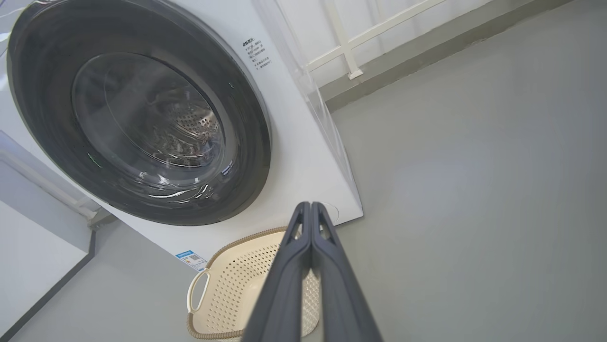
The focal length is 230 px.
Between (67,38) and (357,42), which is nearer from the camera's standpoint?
(67,38)

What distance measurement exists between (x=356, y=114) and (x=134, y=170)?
2.889ft

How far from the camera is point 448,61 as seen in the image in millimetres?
1041

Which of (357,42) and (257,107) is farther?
(357,42)

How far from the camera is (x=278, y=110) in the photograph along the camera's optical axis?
427 mm

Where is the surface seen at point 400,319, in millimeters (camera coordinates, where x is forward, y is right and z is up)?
(409, 173, -265)

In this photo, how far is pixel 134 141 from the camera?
502 mm

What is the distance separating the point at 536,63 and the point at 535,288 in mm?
787

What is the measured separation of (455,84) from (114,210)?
1.182 m

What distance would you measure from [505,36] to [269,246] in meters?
1.281

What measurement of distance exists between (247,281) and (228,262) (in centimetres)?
8.0

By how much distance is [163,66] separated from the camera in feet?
1.226

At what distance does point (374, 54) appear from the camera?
1.182 m

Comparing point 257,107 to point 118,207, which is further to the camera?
point 118,207

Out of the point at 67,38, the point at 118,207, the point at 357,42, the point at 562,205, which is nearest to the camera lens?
the point at 67,38

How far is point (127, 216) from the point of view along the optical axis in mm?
593

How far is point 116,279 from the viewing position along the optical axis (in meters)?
0.993

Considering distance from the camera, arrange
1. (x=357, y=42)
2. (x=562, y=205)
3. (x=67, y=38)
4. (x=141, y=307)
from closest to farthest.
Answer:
(x=67, y=38) → (x=562, y=205) → (x=141, y=307) → (x=357, y=42)

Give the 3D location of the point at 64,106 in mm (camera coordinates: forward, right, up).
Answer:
(405, -436, 117)

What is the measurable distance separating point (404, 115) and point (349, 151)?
25.0 centimetres

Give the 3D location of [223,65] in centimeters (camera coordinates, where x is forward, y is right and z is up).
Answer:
(33.9, -11.6, 15.4)

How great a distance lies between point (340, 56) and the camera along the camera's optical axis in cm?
109.0

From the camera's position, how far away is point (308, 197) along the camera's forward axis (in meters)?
0.555
